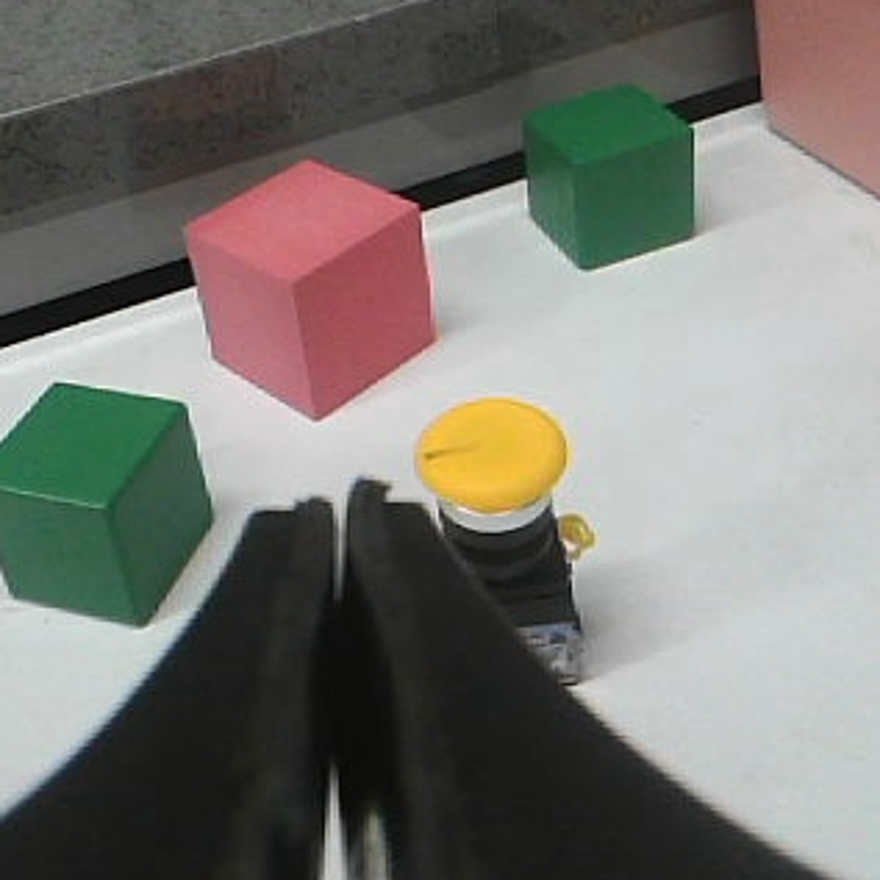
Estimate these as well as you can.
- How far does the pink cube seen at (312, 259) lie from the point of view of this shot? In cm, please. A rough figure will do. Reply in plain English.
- About 45 centimeters.
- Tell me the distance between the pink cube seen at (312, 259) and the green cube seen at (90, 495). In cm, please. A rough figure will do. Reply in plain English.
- Close to 11 centimeters.
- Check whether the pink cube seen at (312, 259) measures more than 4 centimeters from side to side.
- yes
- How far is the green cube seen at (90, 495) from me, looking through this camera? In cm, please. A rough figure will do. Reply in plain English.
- I'd estimate 38 centimeters.
